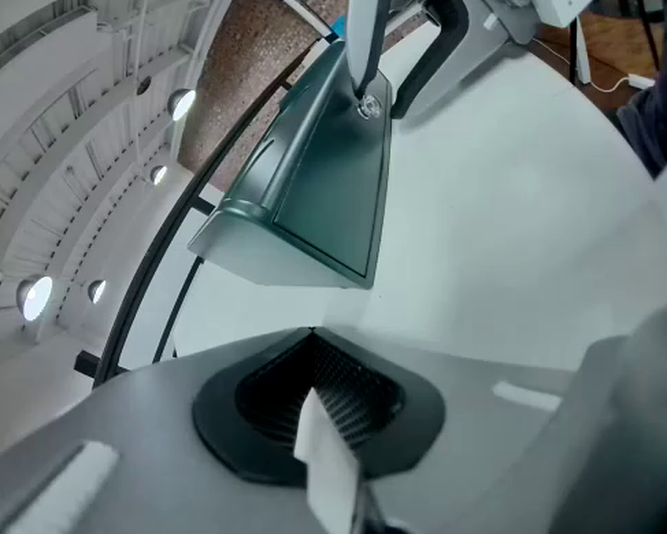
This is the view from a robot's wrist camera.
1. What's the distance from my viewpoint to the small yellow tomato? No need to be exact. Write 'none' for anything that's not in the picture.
none
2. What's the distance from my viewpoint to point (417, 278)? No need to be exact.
It's roughly 10 cm from the lens.
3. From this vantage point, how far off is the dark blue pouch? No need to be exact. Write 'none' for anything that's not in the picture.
none
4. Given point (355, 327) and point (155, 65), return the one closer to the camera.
The closer one is point (355, 327).
